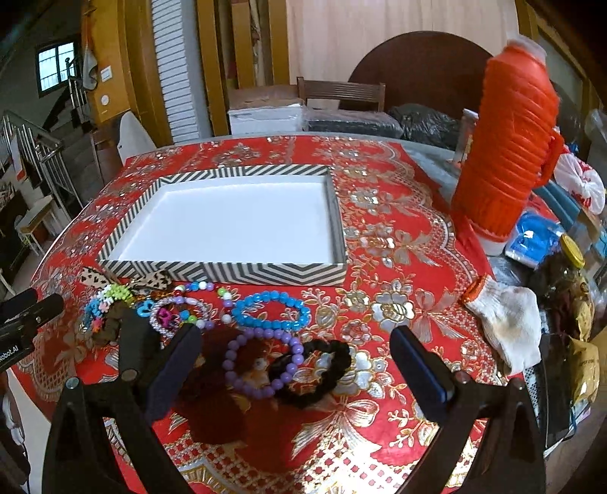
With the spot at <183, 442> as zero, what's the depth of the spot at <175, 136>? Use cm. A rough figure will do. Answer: 95 centimeters.
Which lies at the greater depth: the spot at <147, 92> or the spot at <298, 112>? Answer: The spot at <147, 92>.
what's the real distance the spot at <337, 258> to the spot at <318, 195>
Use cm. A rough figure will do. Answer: 15 centimeters.
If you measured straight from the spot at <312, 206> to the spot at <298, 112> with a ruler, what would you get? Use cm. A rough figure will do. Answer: 50 centimeters.
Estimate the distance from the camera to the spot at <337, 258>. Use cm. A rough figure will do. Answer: 26 centimeters.
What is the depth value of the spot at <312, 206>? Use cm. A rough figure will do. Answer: 34 centimeters.
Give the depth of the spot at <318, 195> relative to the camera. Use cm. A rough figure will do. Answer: 37 centimeters.
